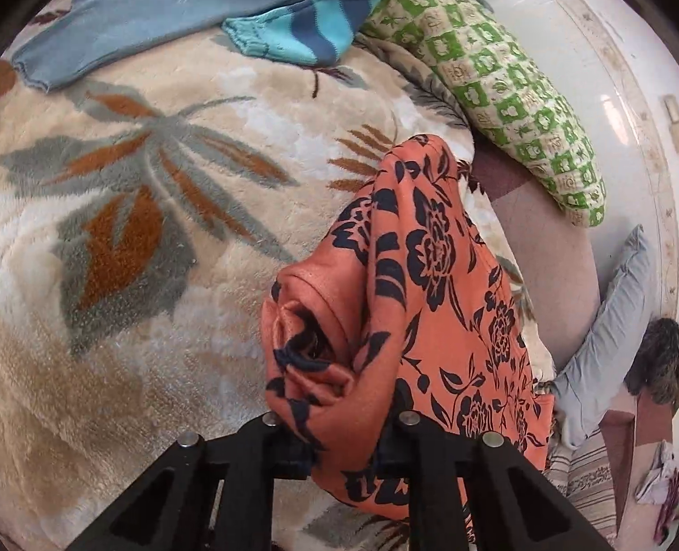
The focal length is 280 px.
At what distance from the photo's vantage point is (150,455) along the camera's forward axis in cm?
6.7

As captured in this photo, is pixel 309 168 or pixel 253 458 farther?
pixel 309 168

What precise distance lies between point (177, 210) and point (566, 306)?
679 millimetres

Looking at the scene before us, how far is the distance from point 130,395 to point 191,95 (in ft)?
0.506

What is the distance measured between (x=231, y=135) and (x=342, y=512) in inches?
8.77

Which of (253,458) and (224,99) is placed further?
(224,99)

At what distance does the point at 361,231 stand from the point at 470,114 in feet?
1.148

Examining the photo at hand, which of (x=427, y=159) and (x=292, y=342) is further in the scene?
(x=427, y=159)

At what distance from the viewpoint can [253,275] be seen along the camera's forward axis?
123 millimetres

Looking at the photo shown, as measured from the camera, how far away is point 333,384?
3.10 inches

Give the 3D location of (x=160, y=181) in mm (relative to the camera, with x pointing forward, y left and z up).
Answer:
(98, 77, 43)

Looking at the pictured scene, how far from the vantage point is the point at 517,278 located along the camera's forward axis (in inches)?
15.62

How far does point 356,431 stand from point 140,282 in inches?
3.55

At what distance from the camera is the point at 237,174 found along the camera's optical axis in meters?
0.129

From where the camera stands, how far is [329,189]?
17.2 cm

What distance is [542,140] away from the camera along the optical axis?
0.287 metres

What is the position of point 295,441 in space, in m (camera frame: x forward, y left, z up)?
(0.073, 0.014, -0.051)

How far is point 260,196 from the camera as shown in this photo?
0.446 ft

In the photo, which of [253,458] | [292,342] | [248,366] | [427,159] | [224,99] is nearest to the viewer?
[253,458]

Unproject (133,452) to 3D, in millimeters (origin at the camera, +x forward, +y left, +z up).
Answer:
(62, 73, -61)

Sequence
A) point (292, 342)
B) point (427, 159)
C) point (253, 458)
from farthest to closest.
1. point (427, 159)
2. point (292, 342)
3. point (253, 458)

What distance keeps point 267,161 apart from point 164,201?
0.066 metres

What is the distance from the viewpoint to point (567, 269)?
42.7 cm
